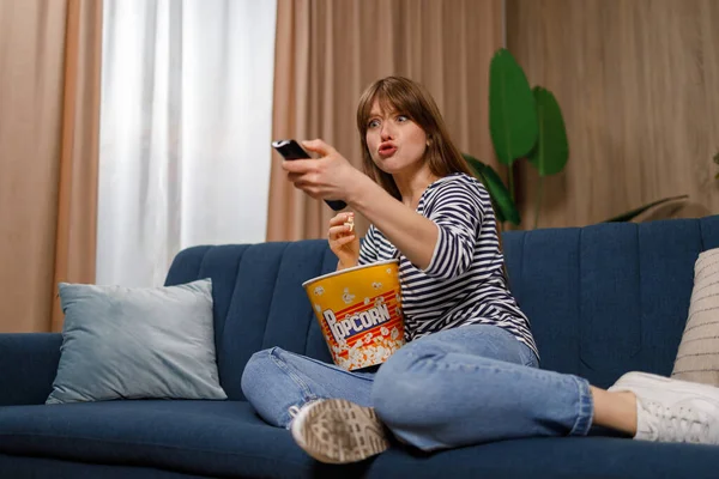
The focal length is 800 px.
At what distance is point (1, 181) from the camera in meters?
2.60

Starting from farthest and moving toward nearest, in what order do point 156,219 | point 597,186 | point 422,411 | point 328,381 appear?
1. point 597,186
2. point 156,219
3. point 328,381
4. point 422,411

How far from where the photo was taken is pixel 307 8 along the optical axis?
3.34 m

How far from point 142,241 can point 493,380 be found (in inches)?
83.2

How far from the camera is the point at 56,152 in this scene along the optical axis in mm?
2695

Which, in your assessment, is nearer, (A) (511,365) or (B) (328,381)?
(A) (511,365)

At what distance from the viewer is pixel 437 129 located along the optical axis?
1.71m

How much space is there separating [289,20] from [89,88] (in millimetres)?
906

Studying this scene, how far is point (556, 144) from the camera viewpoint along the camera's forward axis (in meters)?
3.51

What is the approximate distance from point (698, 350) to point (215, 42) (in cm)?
232

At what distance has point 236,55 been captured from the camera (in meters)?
3.25

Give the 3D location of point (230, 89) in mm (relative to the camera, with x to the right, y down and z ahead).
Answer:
(-521, -609, 3223)

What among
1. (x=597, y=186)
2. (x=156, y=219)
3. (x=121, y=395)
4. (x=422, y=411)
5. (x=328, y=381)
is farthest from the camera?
(x=597, y=186)

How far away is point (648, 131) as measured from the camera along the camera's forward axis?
340 centimetres

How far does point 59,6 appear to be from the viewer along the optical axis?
2.72 metres

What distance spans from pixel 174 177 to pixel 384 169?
152 centimetres

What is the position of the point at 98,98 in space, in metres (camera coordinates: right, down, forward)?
(-0.92, -0.49, 2.79)

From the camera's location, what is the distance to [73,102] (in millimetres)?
2750

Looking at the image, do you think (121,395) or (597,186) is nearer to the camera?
(121,395)

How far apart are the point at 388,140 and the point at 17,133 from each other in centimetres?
153

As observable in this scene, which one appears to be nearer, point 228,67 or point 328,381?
point 328,381

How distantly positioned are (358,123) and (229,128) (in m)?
1.52

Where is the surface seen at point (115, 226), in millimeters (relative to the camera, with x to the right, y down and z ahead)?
(-884, -46, 2887)
